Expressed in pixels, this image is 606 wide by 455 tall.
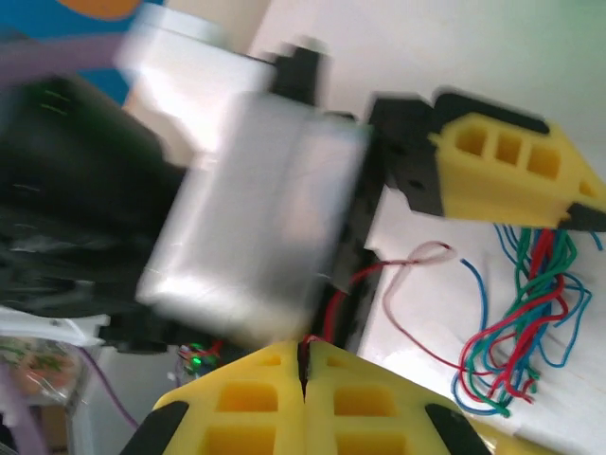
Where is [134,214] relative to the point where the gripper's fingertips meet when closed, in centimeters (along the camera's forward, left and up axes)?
(3.7, 6.0, 3.8)

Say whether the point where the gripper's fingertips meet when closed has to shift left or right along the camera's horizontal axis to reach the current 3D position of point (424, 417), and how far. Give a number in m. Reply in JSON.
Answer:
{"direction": "right", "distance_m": 0.018}

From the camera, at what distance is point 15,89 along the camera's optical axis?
3.89 inches

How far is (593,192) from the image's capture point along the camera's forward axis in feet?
0.379

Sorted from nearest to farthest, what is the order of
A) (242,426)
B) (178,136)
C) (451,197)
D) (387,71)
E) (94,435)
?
(242,426), (451,197), (387,71), (178,136), (94,435)

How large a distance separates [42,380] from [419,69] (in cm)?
94.0

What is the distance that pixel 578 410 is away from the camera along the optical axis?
0.677ft

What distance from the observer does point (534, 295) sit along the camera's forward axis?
0.228 metres

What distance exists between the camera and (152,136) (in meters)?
0.142

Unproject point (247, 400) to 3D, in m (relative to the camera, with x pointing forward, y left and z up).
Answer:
(0.073, 0.010, -0.034)

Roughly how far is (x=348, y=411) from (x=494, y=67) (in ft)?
0.999

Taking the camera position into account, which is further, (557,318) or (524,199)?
(557,318)

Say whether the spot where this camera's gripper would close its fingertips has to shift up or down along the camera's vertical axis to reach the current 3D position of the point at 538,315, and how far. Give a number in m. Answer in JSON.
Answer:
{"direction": "down", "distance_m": 0.020}

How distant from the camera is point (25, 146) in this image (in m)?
0.100

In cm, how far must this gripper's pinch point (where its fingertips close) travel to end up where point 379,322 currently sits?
23.2

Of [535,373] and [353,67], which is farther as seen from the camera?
[353,67]

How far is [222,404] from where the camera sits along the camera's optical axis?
67 millimetres

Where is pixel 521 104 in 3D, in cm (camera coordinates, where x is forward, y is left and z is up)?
(26.7, -15.9, 8.9)

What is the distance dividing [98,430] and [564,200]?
850 mm

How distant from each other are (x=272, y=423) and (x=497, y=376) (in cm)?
22.9

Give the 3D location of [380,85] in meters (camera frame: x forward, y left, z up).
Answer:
(0.373, -0.079, 0.142)

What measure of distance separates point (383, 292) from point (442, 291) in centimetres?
5.2

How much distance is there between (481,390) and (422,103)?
0.206 m

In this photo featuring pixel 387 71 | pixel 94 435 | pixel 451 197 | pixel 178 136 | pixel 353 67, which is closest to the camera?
pixel 451 197

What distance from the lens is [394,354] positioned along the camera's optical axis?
0.296 meters

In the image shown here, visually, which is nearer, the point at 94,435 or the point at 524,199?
the point at 524,199

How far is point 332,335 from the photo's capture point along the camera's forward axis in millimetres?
138
